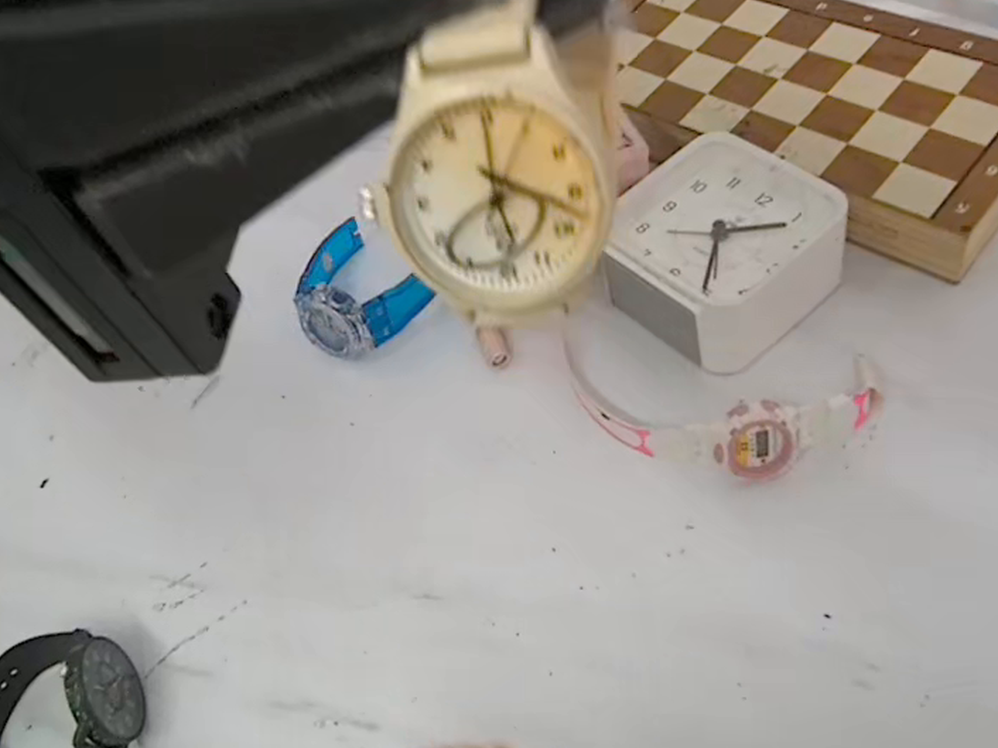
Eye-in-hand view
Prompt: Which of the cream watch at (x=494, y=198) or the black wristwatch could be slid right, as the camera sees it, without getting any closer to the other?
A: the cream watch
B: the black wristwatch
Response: A

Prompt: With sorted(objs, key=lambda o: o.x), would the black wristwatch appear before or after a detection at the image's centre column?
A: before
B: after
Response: A

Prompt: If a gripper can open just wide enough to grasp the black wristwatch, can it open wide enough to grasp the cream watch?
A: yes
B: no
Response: A

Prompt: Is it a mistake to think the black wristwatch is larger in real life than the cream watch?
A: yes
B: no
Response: B

